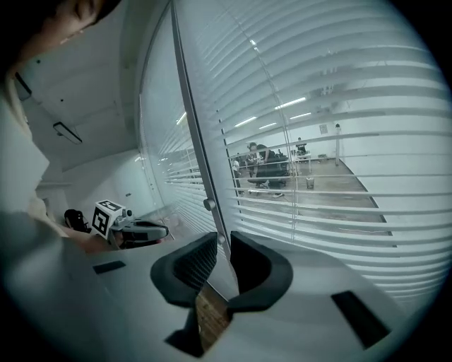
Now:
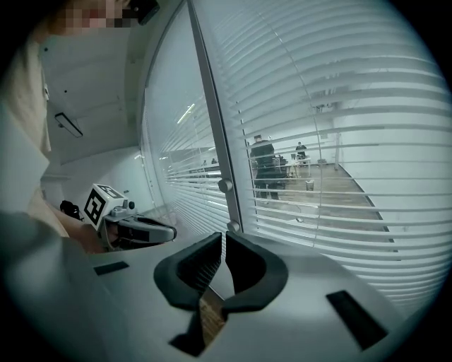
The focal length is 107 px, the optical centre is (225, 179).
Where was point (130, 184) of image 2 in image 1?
[131, 187]
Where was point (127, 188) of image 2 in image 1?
[129, 191]
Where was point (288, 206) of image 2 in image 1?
hidden
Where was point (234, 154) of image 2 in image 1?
[223, 212]
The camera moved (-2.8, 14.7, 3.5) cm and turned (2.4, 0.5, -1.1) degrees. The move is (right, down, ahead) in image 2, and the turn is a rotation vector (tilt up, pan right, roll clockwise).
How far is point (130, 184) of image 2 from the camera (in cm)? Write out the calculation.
In image 1: (131, 187)
Lens distortion: too large to triangulate
Depth by eye ~ 263.8 cm
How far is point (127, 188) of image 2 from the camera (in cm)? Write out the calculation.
In image 1: (129, 191)
Lens distortion: too large to triangulate
Depth by eye ~ 258.4 cm
